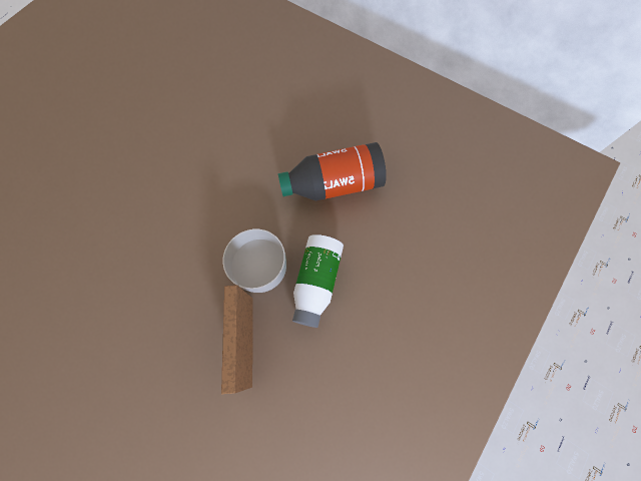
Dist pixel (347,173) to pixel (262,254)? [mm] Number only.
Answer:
144
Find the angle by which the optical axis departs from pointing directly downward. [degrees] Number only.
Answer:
19
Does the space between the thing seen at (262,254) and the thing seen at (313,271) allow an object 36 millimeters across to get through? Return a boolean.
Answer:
false
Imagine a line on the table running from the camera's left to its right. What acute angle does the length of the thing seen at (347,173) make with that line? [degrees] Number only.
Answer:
13
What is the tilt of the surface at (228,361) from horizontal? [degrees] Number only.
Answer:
0
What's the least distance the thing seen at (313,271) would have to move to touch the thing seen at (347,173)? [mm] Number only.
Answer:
51
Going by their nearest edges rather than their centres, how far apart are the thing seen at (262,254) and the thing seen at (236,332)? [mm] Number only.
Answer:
5
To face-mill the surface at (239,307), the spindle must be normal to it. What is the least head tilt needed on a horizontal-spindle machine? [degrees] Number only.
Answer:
2
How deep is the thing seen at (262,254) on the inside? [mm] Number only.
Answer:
29
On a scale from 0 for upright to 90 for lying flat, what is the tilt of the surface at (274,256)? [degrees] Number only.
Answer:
90
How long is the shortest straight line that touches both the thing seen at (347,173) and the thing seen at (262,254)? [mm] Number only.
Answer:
53
